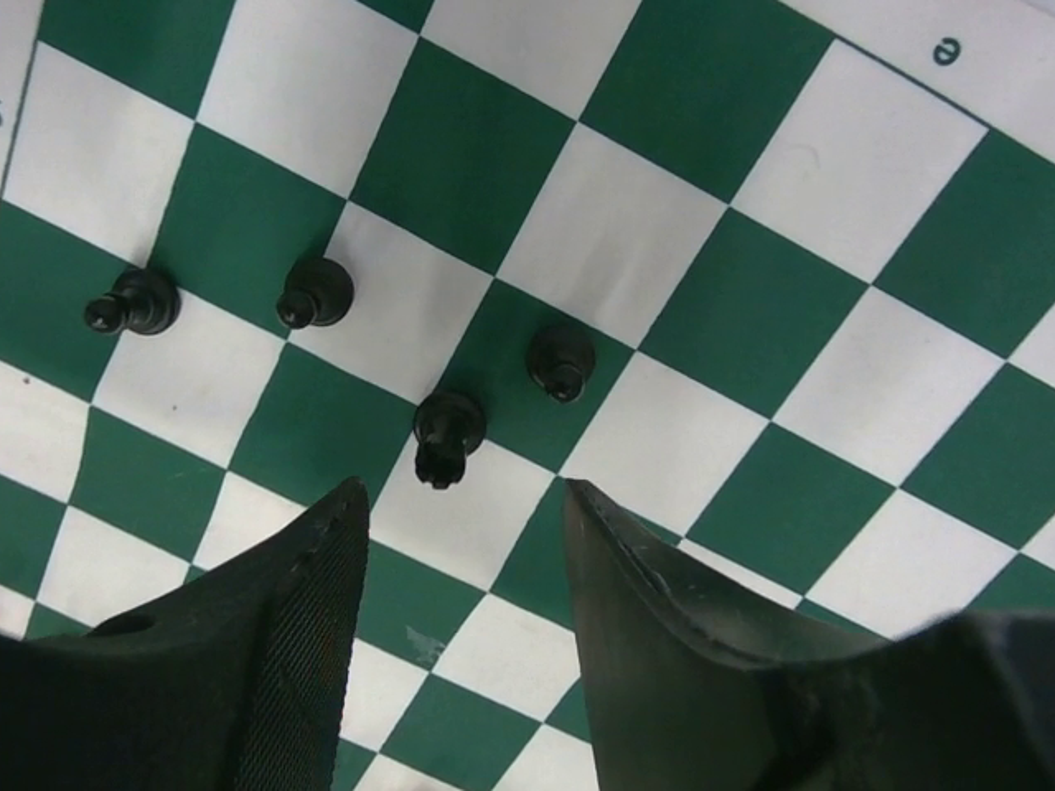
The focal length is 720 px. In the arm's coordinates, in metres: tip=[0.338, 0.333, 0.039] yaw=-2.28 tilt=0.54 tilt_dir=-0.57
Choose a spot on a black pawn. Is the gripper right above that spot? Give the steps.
Black pawn: pixel (449, 432)
Going straight down, the gripper lands at: (471, 467)
Error right in the picture ≈ -0.004 m
Error up in the picture ≈ 0.008 m
Picture right, in the arm's axes = (cos(yaw), sin(yaw)) = (cos(-2.28), sin(-2.28)) = (-0.651, -0.759)
Picture up, in the arm's axes = (-sin(yaw), cos(yaw)) = (0.759, -0.651)
Move = error right · picture right + error up · picture up = -0.004 · (-0.651, -0.759) + 0.008 · (0.759, -0.651) = (0.009, -0.002) m
Target = tip + move = (0.338, 0.333) + (0.009, -0.002) = (0.347, 0.331) m
Distance to move = √(0.009² + (-0.002)²) = 0.009 m
Lined up (within 0.02 m)? 0.009 < 0.02, so yes
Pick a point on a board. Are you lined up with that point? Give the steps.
Board: pixel (754, 297)
Going straight down, the gripper lands at: (471, 467)
Error right in the picture ≈ 0.062 m
Error up in the picture ≈ 0.036 m
Picture right, in the arm's axes = (cos(yaw), sin(yaw)) = (cos(-2.28), sin(-2.28)) = (-0.651, -0.759)
Picture up, in the arm's axes = (-sin(yaw), cos(yaw)) = (0.759, -0.651)
Move = error right · picture right + error up · picture up = 0.062 · (-0.651, -0.759) + 0.036 · (0.759, -0.651) = (-0.013, -0.070) m
Target = tip + move = (0.338, 0.333) + (-0.013, -0.070) = (0.325, 0.263) m
Distance to move = √((-0.013)² + (-0.070)²) = 0.071 m
Lined up (within 0.02 m)? 0.071 ≥ 0.02, so no
